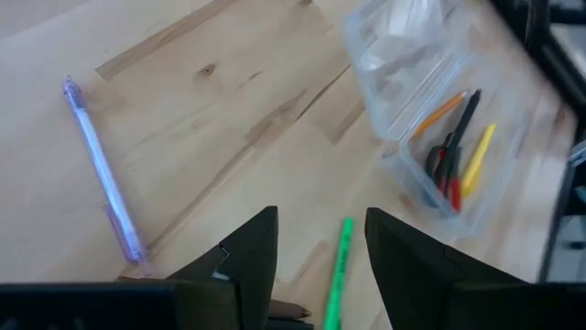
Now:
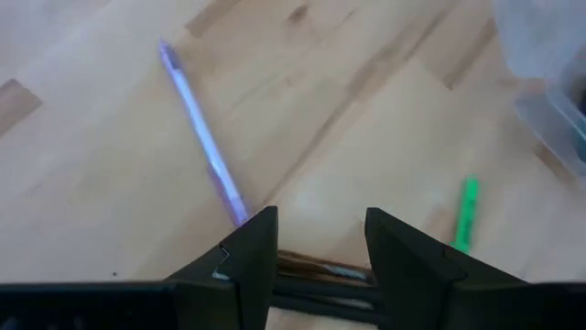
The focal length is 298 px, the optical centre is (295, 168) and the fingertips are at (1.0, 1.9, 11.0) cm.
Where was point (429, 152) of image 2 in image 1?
[315, 196]
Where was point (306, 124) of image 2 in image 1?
[206, 166]
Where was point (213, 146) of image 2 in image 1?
[111, 183]
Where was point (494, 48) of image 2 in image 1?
[367, 115]
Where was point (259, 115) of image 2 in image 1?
[161, 156]
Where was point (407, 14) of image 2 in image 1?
[303, 80]
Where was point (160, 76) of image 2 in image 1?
[62, 113]
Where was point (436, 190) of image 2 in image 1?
[319, 228]
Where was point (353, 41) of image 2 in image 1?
[255, 98]
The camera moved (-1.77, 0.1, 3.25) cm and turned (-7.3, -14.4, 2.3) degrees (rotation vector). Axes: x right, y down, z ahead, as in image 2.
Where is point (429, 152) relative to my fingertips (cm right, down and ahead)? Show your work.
Same point in image 1: (315, 196)
Lens distortion: small
Corrected for the turn = (315, 196) rotated by (7.3, 14.4, -2.3) degrees = (393, 156)
Disparity in x = 393 − 429 = -36 px
Pixels from centre = 393 − 295 = 98 px
Depth = (focal length × move right − pixels from centre × move ahead) / disparity = (298 × (-1.77) − 98 × 3.25) / (-36) = (-527.46 − 318.5) / (-36) = -845.96 / (-36) = 23.5 cm
Right of the camera = (x − centre x) × depth / focal length = (429 − 295) × 23.5 / 298 = 10.6 cm
Down from the camera = (y − centre y) × depth / focal length = (152 − 168) × 23.5 / 298 = -1.3 cm
From the fingertips = (right, down, depth) − fingertips = (10.6, -1.3, 23.5) − (1.0, 1.9, 11.0) = (9.6, -3.2, 12.5) cm
Between the fingers? no
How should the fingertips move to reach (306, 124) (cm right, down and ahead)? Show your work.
Same point in image 1: (206, 166)
Lens distortion: small
Corrected for the turn = (206, 166) rotated by (7.3, 14.4, -2.3) degrees = (282, 130)
Disparity in x = 282 − 306 = -24 px
Pixels from centre = 282 − 295 = -13 px
Depth = (focal length × move right − pixels from centre × move ahead) / disparity = (298 × (-1.77) − (-13) × 3.25) / (-24) = (-527.46 − (-42.25)) / (-24) = -485.21 / (-24) = 20.2 cm
Right of the camera = (x − centre x) × depth / focal length = (306 − 295) × 20.2 / 298 = 0.7 cm
Down from the camera = (y − centre y) × depth / focal length = (124 − 168) × 20.2 / 298 = -3.0 cm
From the fingertips = (right, down, depth) − fingertips = (0.7, -3.0, 20.2) − (1.0, 1.9, 11.0) = (-0.3, -4.9, 9.2) cm
Between the fingers? no
